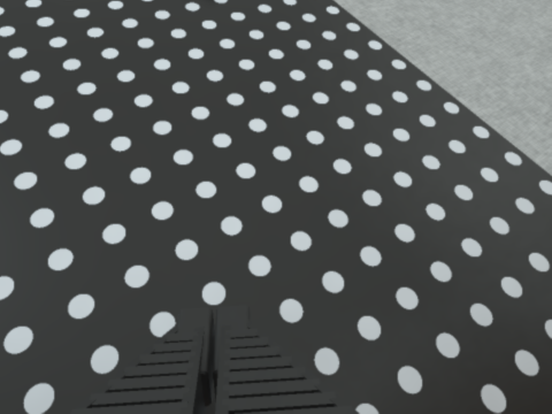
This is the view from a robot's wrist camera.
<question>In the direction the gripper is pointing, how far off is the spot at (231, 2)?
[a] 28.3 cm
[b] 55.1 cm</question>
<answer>[a]</answer>
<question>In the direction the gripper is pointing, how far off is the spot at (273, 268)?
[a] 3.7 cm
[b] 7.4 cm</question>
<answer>[b]</answer>
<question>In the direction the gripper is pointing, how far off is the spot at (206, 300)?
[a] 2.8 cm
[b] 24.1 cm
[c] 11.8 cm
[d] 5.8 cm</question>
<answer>[d]</answer>
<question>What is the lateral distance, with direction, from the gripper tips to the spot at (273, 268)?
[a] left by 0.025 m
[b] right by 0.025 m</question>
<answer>[b]</answer>
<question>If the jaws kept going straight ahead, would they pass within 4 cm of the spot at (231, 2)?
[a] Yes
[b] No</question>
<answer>[b]</answer>
